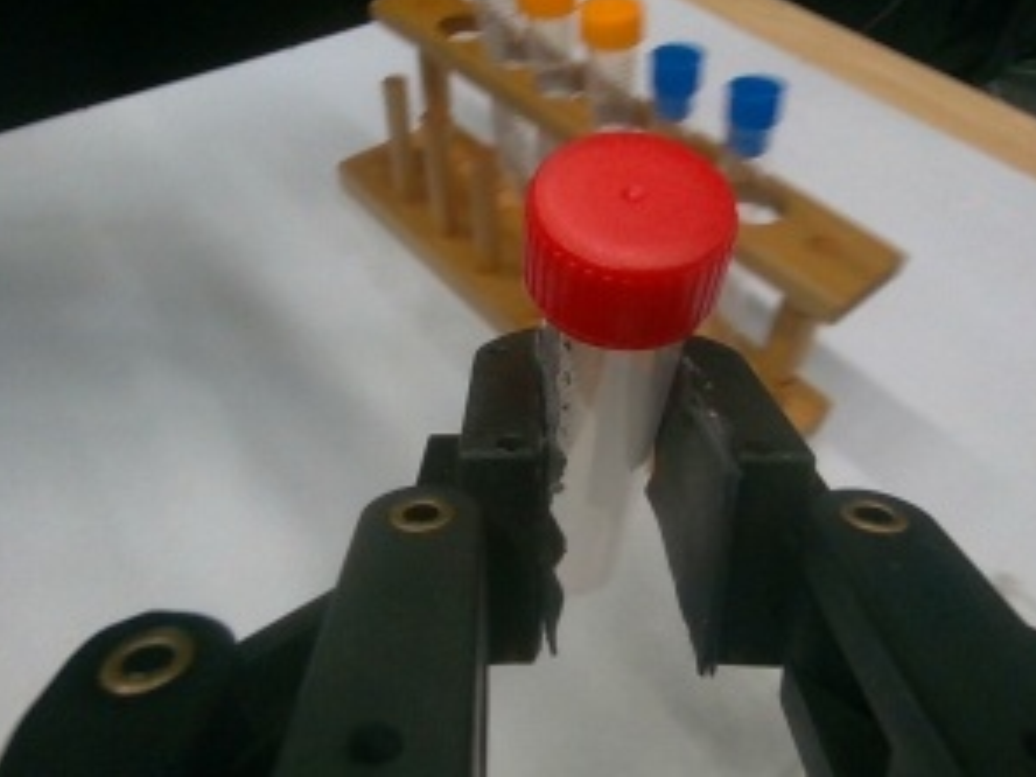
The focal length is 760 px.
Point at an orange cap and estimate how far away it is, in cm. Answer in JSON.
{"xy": [614, 8], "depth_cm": 23.6}
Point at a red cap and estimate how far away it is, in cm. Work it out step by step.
Pixel: (628, 204)
Edge pixels: (631, 134), (631, 348)
Size in the image = 348 − 134 = 214 px
Actual size ≈ 1.9 cm
Distance = focal length × actual size ÷ size in the image = 760 × 1.9 ÷ 214 = 6.7 cm
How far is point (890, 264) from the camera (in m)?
0.220
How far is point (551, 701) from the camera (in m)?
0.221
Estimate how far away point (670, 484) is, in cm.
9.1
